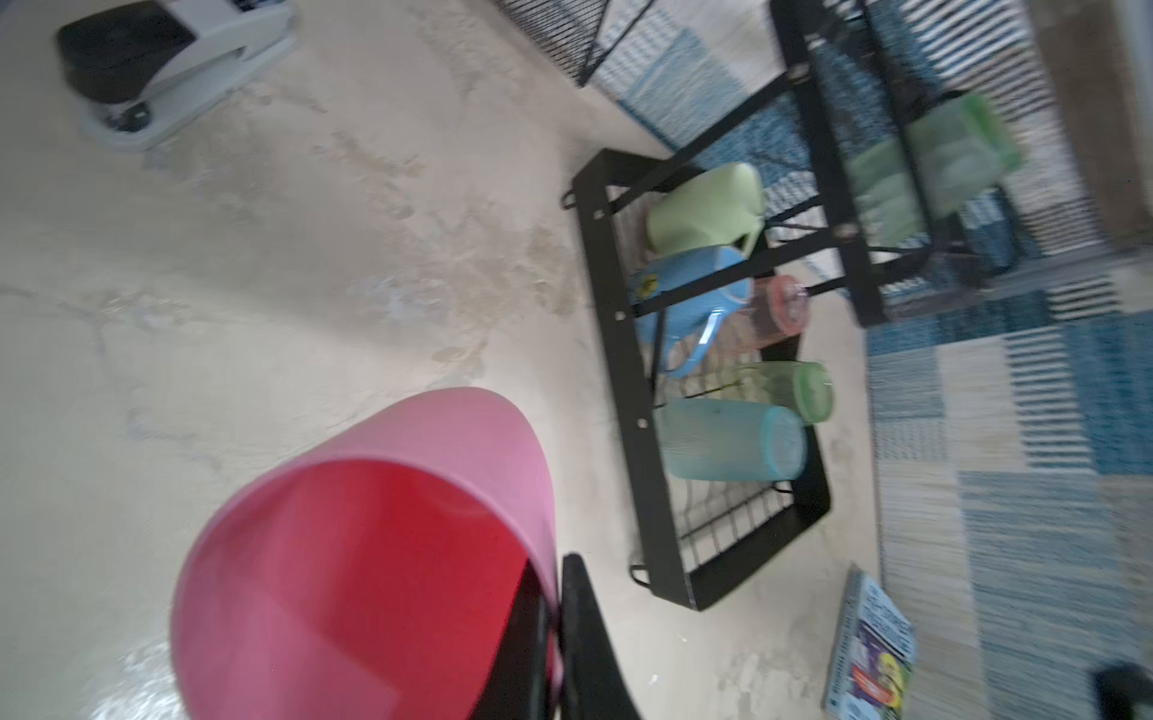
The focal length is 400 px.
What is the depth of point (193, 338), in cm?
25.5
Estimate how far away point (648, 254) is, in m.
0.487
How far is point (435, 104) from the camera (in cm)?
37.9
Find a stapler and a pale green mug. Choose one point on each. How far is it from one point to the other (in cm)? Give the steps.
Stapler: at (154, 61), depth ≈ 22.9 cm
Pale green mug: at (714, 208), depth ≈ 41.9 cm
Difference across the image ≈ 39.3 cm
Depth difference = 41.9 − 22.9 = 19.0 cm
Straight-line distance = √(difference across the image² + depth difference²) = √(39.3² + 19.0²) = 43.7 cm
